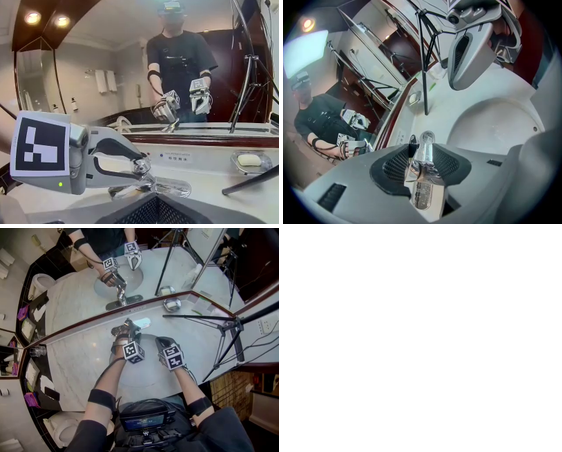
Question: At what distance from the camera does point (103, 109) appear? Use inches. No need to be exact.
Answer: 70 inches

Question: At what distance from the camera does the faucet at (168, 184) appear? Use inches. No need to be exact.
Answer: 10 inches

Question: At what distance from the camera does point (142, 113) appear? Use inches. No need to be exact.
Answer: 82 inches

